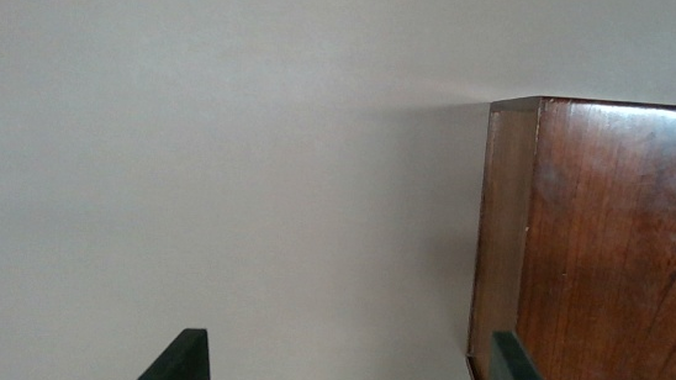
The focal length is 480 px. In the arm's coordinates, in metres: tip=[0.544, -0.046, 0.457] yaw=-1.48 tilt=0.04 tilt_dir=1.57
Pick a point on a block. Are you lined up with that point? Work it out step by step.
Block: pixel (623, 251)
Spot straight below the gripper: (384, 193)
Gap right in the picture ≈ 0.210 m
Gap up in the picture ≈ -0.028 m
Picture right, in the arm's axes = (cos(yaw), sin(yaw)) = (cos(-1.48), sin(-1.48)) = (0.091, -0.996)
Picture up, in the arm's axes = (-sin(yaw), cos(yaw)) = (0.996, 0.091)
Move = gap right · picture right + gap up · picture up = 0.210 · (0.091, -0.996) + (-0.028) · (0.996, 0.091) = (-0.009, -0.212) m
Goal = tip + move = (0.544, -0.046) + (-0.009, -0.212) = (0.535, -0.258) m
Distance to move = √((-0.009)² + (-0.212)²) = 0.212 m
Lined up (within 0.02 m)? 0.212 ≥ 0.02, so no
